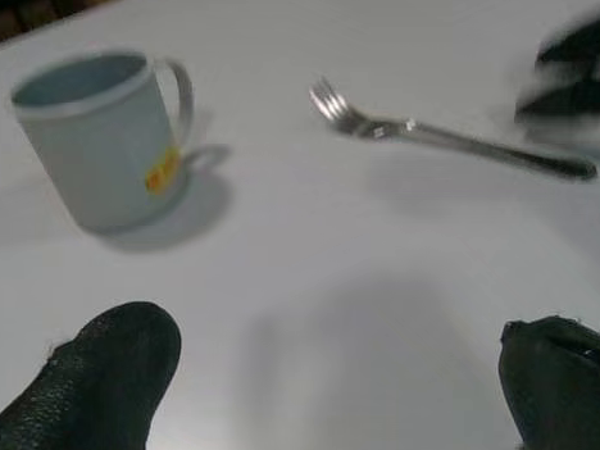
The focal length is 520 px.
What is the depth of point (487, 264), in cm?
25.1
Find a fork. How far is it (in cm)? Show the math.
Location: (346, 119)
Opposite edges: (312, 99), (565, 178)
Size in the image = √((565 − 312)² + (178 − 99)²) = 265 px
Real size ≈ 17.5 cm
Distance from the camera = focal length × real size ÷ size in the image = 520 × 17.5 ÷ 265 = 34.3 cm
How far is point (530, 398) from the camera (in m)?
0.089
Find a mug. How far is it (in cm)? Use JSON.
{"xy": [90, 113], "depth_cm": 24.9}
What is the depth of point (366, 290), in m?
0.248
